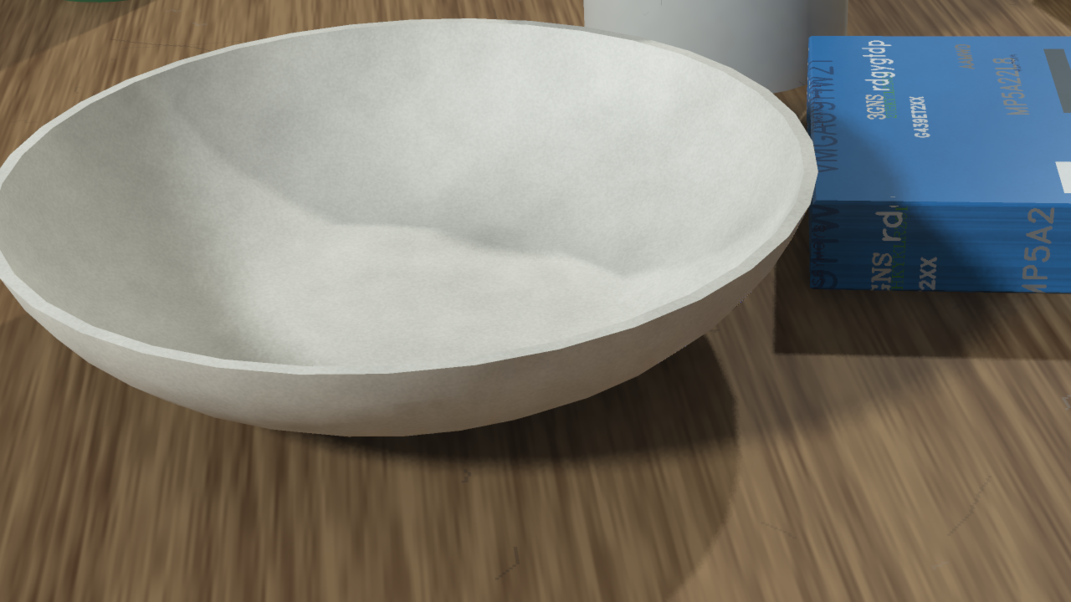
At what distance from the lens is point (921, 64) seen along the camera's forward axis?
1.671ft

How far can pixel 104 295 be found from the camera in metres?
0.43

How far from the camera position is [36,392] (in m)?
0.42

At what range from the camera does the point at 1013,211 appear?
434 mm

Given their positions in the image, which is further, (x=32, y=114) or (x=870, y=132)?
(x=32, y=114)

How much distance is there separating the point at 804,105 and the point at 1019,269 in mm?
123

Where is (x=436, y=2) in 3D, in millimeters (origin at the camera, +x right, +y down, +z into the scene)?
(-33, -100, 638)

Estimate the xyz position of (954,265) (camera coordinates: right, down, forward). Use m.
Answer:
(0.098, -0.008, 0.443)

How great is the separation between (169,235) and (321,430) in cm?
11.3

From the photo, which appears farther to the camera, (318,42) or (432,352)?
(318,42)

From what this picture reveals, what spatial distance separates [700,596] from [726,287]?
61 mm

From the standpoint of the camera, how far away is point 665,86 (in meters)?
0.48

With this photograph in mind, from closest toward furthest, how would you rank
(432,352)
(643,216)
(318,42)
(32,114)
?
(432,352)
(643,216)
(318,42)
(32,114)

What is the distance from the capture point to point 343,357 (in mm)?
424

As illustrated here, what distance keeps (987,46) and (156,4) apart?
0.937 ft

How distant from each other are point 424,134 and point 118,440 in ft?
0.44

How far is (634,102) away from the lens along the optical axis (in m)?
0.48

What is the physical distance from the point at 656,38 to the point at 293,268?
146mm

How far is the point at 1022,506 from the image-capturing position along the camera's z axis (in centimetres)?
37.0

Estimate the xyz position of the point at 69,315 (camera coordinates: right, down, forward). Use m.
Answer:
(-0.090, 0.003, 0.368)

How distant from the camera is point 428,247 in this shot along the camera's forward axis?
470mm

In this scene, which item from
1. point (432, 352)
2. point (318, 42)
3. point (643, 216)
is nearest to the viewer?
point (432, 352)
